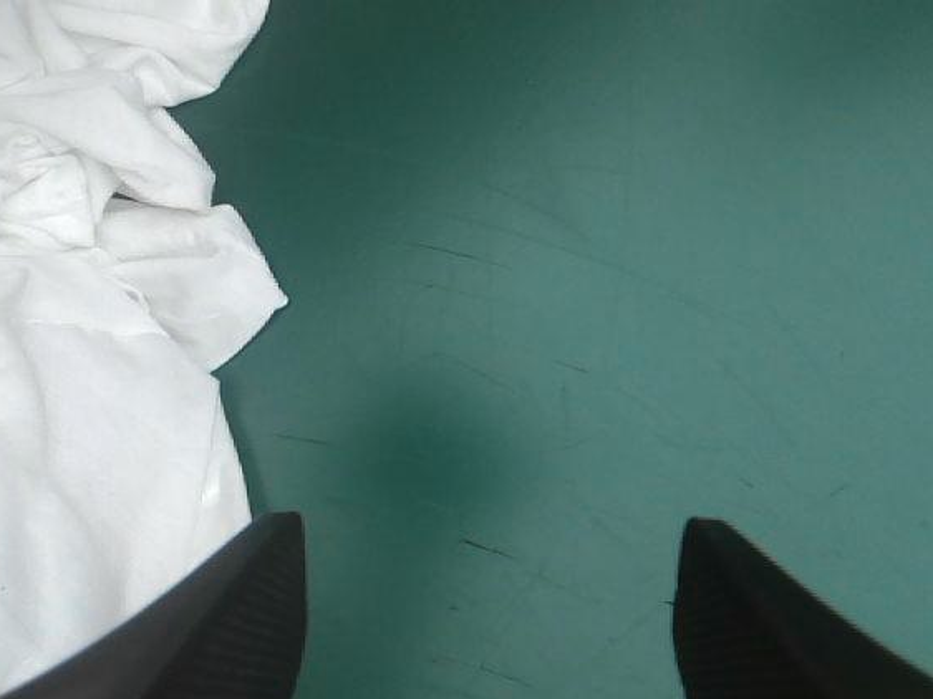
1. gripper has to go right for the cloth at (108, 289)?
No
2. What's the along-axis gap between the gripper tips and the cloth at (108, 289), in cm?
16.8 centimeters
